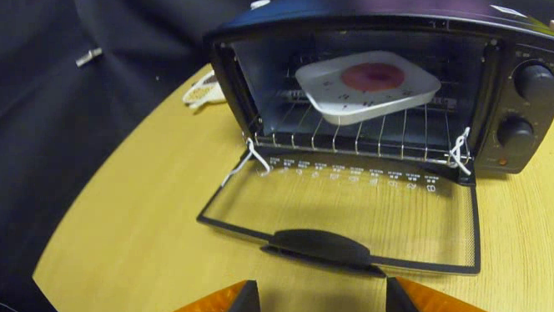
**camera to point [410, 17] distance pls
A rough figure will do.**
The depth is 16 centimetres.

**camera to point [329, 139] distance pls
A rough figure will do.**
The depth is 28 centimetres.

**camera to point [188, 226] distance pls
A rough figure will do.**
The depth is 32 centimetres.

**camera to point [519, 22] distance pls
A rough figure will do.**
The depth is 13 centimetres.

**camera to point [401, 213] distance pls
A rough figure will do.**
The depth is 25 centimetres.

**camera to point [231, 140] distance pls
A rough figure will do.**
The depth is 43 centimetres.

